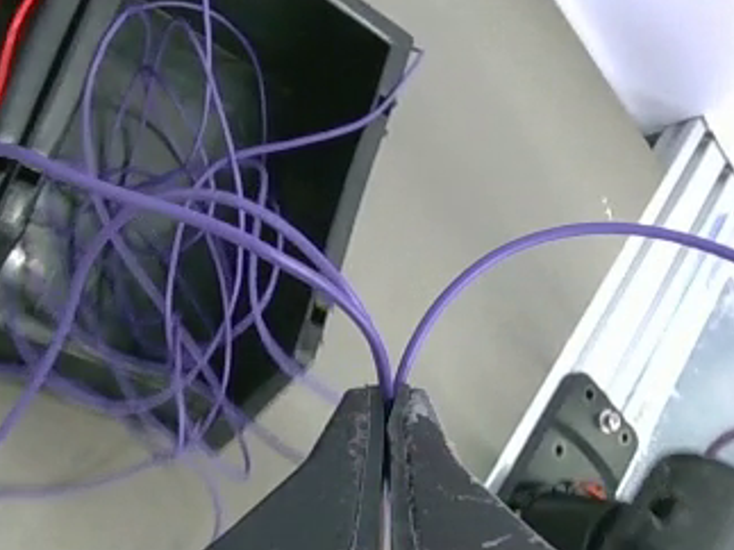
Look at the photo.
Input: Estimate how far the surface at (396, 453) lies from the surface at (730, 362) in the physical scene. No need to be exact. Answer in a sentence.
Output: I'd say 56 cm.
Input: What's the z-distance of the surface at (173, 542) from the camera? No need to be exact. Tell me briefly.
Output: About 37 cm.
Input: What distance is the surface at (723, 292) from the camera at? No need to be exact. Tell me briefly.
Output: Depth: 61 cm.
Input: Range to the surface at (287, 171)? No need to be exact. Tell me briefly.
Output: Close to 38 cm.
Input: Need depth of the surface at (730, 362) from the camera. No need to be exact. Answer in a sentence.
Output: That's 61 cm.
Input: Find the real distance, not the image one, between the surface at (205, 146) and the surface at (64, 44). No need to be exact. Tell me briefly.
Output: roughly 11 cm
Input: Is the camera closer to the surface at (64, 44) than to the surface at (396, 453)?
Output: No
